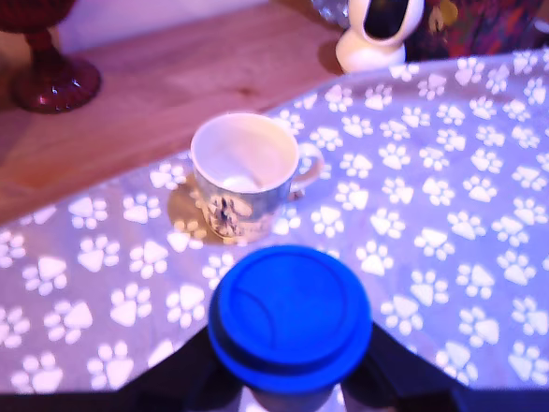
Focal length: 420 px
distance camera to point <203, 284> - 33 cm.
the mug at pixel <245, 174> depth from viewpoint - 39 cm.
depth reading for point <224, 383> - 9 cm.
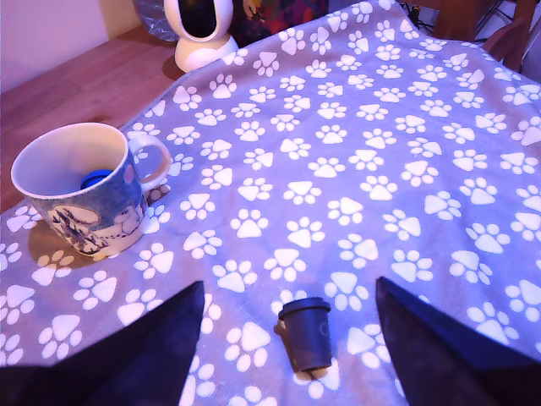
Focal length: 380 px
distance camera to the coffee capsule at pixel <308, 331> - 24 cm.
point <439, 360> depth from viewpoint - 8 cm.
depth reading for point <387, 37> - 53 cm.
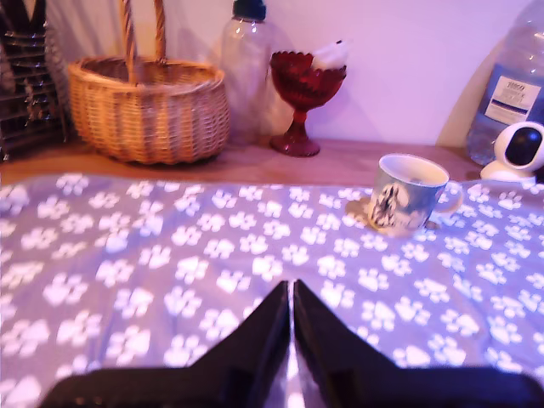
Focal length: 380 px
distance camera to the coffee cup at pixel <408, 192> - 44 cm.
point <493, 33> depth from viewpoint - 68 cm.
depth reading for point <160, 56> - 61 cm.
